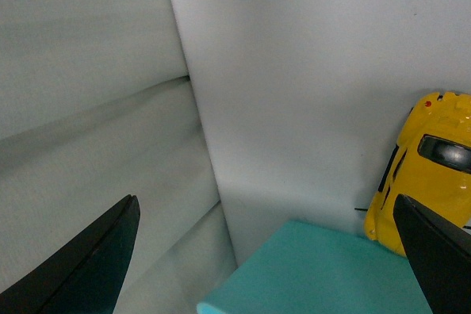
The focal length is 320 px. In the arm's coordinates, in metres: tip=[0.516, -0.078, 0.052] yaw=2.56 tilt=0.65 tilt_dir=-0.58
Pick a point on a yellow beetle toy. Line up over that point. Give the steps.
Yellow beetle toy: at (439, 166)
Going straight down, the gripper lands at: (375, 84)
Offset right in the image ≈ 0.045 m
Offset up in the image ≈ -0.019 m
Image right, in the arm's axes = (cos(yaw), sin(yaw)) = (cos(2.56), sin(2.56)) = (-0.836, 0.549)
Image up, in the arm's axes = (-sin(yaw), cos(yaw)) = (-0.549, -0.836)
Move = offset right × image right + offset up × image up = 0.045 × (-0.836, 0.549) + (-0.019) × (-0.549, -0.836) = (-0.027, 0.041) m
Target = tip + move = (0.516, -0.078) + (-0.027, 0.041) = (0.489, -0.037) m
Length of the move = √((-0.027)² + 0.041²) = 0.049 m
Lined up already (within 0.02 m)? 0.049 ≥ 0.02, so no
